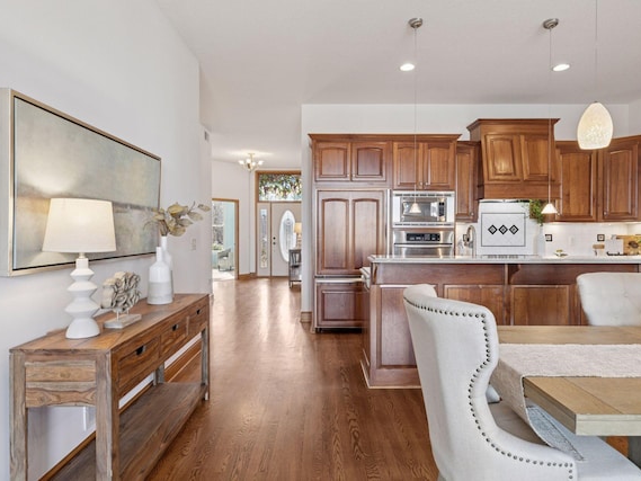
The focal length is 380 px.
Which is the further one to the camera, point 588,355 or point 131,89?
point 131,89

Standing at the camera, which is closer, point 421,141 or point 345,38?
point 345,38

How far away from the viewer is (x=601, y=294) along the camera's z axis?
2051 mm

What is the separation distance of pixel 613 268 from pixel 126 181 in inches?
148

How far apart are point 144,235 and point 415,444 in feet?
7.27

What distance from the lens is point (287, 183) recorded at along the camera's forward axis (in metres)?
10.1

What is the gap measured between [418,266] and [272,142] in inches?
196

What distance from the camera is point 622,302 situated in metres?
2.06

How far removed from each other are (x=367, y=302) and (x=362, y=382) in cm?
66

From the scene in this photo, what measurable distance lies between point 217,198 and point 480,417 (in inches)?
342

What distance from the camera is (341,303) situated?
4.72m

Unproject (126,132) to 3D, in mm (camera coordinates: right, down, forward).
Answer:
(-1263, -705, 2448)

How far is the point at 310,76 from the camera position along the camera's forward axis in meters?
4.20

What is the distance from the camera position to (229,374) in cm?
330

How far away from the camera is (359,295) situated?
15.4 ft

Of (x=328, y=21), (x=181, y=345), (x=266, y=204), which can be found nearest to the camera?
(x=181, y=345)

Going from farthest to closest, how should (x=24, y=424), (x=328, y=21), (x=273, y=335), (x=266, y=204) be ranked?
(x=266, y=204) > (x=273, y=335) > (x=328, y=21) > (x=24, y=424)

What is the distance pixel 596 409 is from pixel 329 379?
7.88 feet

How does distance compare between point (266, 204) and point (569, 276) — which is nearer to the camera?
point (569, 276)

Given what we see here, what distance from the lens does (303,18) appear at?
305 cm

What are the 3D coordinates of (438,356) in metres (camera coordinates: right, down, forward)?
(0.35, 0.34, 1.12)

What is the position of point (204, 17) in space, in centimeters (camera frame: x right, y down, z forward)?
(-93, -178, 301)

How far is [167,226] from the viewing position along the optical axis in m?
2.49
